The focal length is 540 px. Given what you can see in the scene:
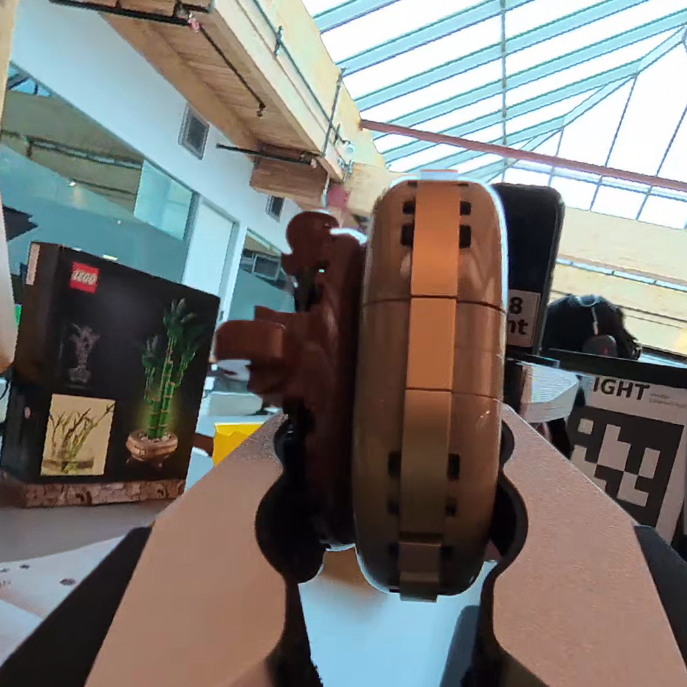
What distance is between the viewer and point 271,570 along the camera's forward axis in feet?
0.26

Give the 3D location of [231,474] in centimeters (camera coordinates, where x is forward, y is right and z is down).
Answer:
(10.5, -2.1, 2.7)

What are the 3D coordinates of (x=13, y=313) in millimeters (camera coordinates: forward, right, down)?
(617, -335, -19)

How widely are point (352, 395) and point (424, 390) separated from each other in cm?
1.9

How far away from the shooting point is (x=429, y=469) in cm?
9.0

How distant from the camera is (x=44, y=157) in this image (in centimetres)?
528.4

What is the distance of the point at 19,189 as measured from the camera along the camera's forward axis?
507.4 cm

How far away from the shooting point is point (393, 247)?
103 mm

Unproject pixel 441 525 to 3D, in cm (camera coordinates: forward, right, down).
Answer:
(9.2, 1.8, 3.4)

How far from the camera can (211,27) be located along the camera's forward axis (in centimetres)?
557.1

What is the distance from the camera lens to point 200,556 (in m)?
0.08

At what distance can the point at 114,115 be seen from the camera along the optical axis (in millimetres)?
5724

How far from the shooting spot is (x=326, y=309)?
10.9cm
